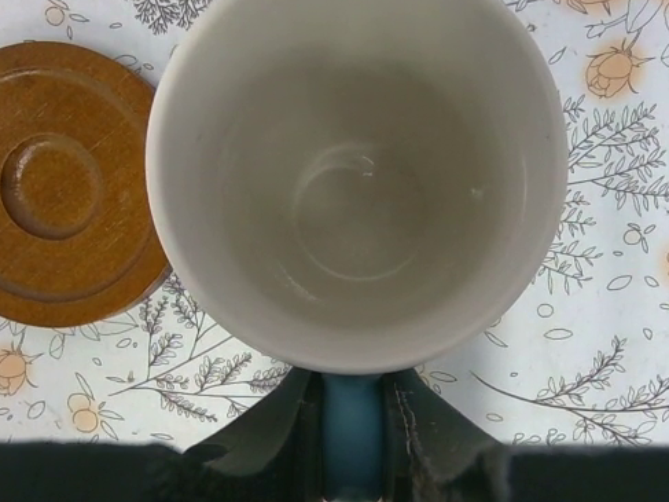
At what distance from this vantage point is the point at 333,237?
15.9cm

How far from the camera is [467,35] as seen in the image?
4.32 inches

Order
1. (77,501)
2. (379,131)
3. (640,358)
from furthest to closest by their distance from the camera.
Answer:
(640,358) > (379,131) > (77,501)

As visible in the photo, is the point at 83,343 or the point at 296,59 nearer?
the point at 296,59

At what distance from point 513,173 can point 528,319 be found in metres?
0.119

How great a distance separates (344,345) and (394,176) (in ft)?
0.207

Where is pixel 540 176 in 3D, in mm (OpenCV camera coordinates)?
(40, -14, 105)

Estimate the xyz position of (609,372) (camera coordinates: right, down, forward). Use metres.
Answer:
(0.113, 0.050, 0.213)

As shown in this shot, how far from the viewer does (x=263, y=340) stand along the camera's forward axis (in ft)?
0.342

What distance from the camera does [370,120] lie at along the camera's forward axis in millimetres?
145

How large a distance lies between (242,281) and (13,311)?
142 mm

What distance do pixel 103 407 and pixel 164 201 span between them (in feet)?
0.506

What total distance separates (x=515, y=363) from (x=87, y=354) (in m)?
0.177

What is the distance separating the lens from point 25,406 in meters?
0.227

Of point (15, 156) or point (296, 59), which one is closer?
point (296, 59)

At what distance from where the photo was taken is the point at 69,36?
0.221 meters

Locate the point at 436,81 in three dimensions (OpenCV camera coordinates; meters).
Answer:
(0.023, -0.038, 0.124)

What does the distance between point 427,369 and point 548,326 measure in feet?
0.171

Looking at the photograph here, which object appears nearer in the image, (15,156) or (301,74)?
(301,74)

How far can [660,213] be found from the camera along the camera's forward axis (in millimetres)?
210

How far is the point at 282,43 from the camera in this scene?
118 millimetres

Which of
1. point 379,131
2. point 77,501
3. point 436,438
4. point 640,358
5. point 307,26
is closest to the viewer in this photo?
point 77,501

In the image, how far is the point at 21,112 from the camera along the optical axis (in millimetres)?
215
